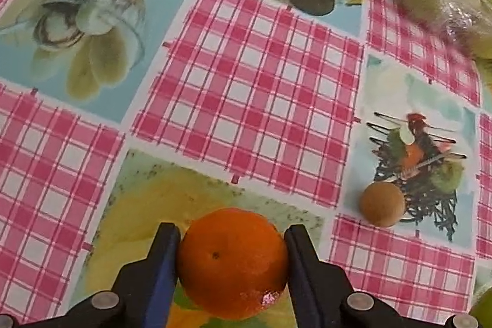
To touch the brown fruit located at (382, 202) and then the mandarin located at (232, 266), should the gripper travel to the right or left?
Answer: left
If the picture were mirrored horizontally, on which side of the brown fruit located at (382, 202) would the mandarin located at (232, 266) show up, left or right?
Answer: right
